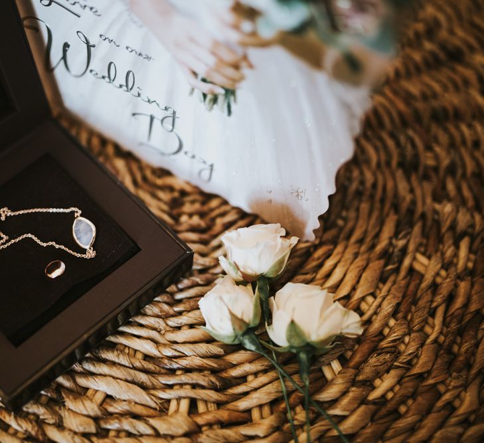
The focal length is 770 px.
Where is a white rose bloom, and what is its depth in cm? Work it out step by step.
Location: (310, 315)
Edge pixels: (269, 307), (360, 325)
Size in the image = √((360 - 269)² + (325 - 307)²) = 93 px
Actual size ≈ 3.8 cm
Distance = focal length · actual size / size in the image = 770 · 3.8 / 93 = 31.5 cm
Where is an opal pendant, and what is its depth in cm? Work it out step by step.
Location: (83, 232)
Edge pixels: (79, 217), (88, 248)
Size in the image = √((88 - 79)² + (248 - 217)²) = 32 px
Actual size ≈ 1.5 cm
Distance = focal length · actual size / size in the image = 770 · 1.5 / 32 = 36.1 cm
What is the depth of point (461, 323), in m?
0.347
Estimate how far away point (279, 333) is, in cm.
31.2
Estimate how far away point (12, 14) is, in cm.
33.3
